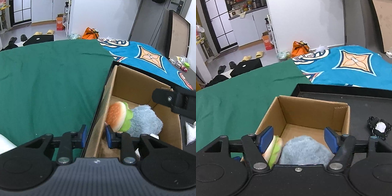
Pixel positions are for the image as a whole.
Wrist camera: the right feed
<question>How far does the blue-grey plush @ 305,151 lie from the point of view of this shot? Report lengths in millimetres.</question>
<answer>About 191 mm.</answer>
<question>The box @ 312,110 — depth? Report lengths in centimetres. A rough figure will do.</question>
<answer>About 26 cm.</answer>
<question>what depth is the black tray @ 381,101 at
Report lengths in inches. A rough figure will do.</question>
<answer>About 12 in.</answer>
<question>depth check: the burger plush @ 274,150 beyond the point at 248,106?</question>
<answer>No.</answer>
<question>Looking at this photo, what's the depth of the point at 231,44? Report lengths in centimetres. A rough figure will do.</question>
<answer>About 271 cm.</answer>
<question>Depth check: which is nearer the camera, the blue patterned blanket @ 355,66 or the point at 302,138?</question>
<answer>The point at 302,138.</answer>
